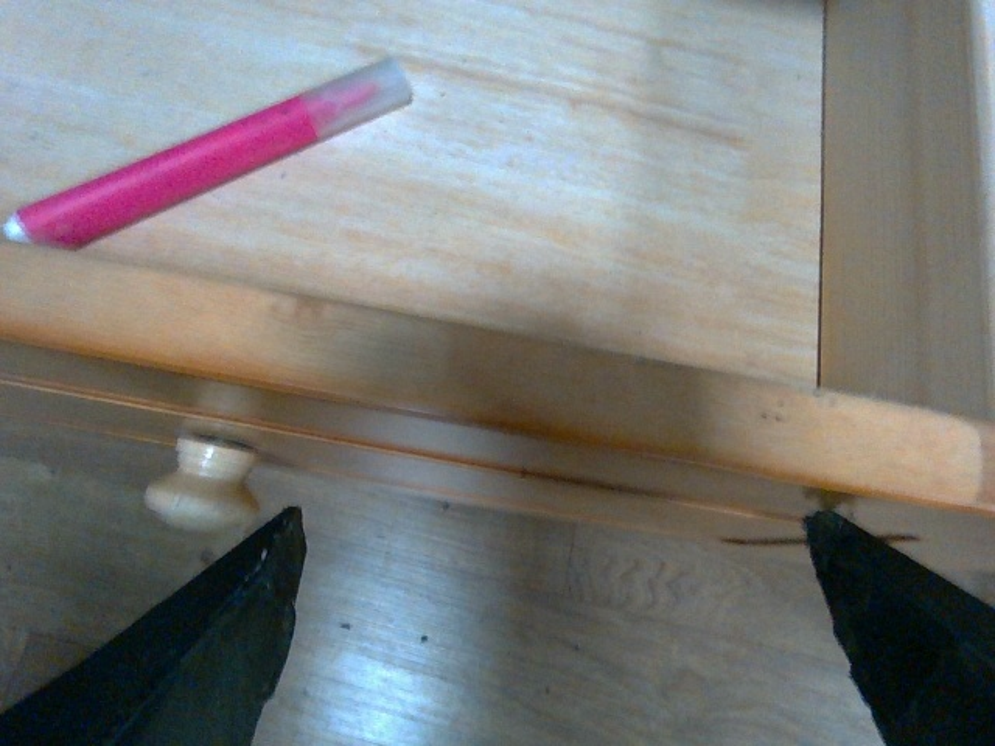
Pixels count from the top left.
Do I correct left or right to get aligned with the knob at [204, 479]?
Left, as far as I can tell.
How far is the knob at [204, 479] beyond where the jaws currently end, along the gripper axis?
34 millimetres more.
